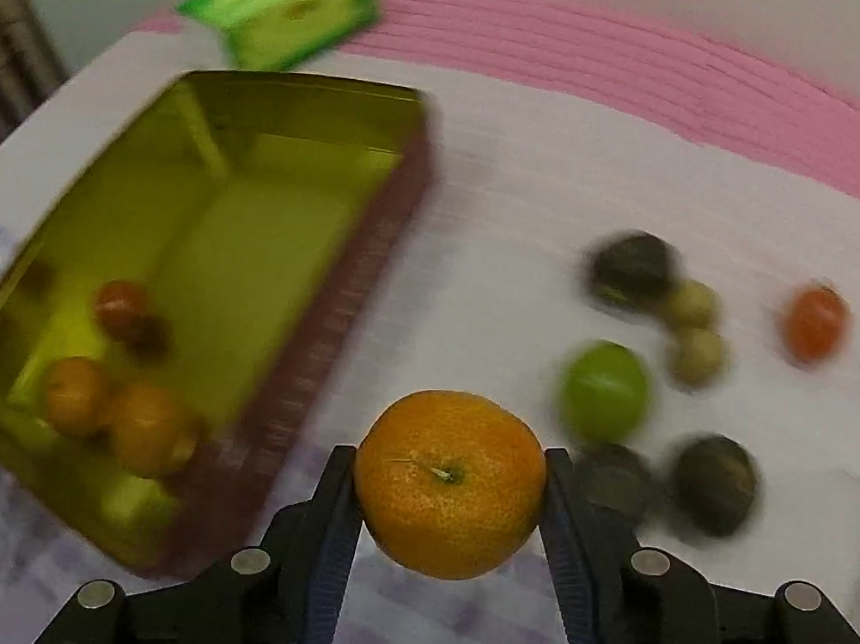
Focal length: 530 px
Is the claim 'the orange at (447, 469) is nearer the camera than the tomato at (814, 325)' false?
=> No
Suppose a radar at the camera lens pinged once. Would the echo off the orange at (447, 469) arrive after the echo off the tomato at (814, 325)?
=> No
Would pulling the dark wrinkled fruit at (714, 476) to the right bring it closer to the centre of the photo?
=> No
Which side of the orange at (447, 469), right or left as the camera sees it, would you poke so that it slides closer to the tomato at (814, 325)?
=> Left
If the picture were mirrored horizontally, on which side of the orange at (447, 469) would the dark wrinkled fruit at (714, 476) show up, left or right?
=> Left
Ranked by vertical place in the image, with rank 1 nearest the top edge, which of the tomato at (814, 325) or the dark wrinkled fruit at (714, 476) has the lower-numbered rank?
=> The tomato
